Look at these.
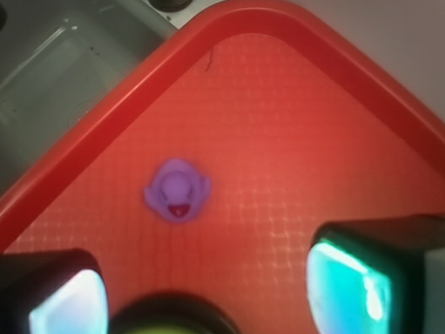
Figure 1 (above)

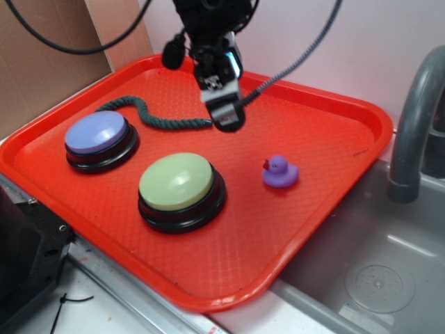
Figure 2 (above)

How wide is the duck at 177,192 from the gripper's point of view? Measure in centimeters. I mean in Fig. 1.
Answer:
3.1 centimetres
